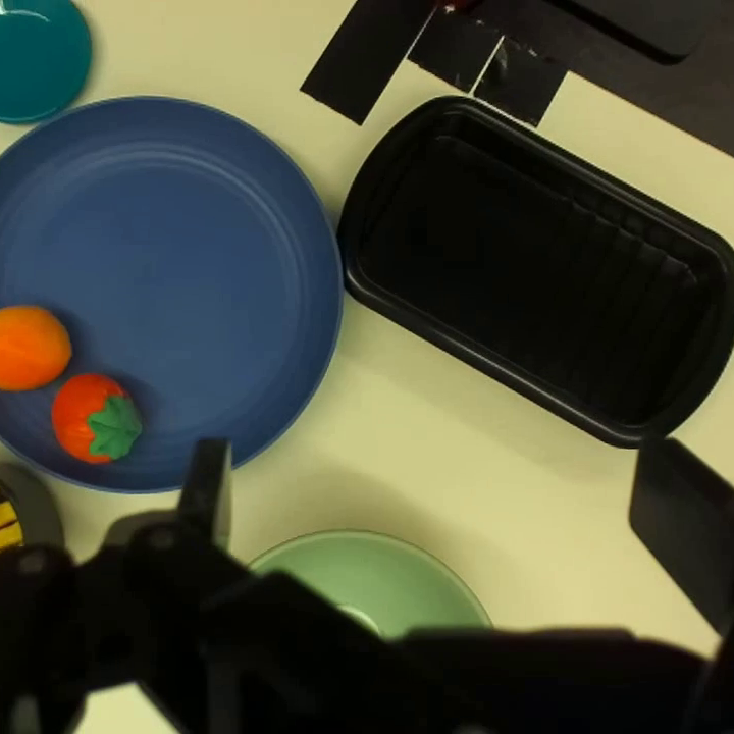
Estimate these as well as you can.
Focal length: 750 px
Longest side of the black tray @ <541, 270> — how long? A rough figure will do. Don't use digits.
twenty-six centimetres
Not the length, the width: how wide is the black tray @ <541, 270>? A rough figure will do. Don't use digits.
fifteen centimetres
depth from camera for the black pot @ <41, 509>
A rough figure will do. Don't use digits.
forty-six centimetres
Depth reading at the black tray @ <541, 270>? A rough figure will do. Don't use digits.
fifty centimetres
